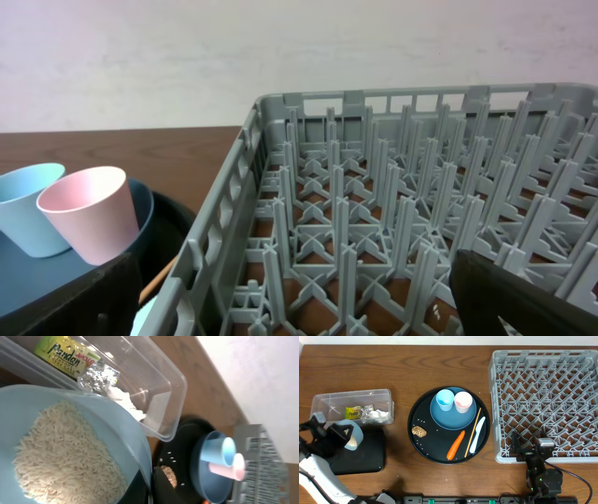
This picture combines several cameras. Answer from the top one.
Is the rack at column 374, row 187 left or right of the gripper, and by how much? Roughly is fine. Right by 0.10 meters.
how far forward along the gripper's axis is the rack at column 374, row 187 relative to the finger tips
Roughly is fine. 0.27 meters.
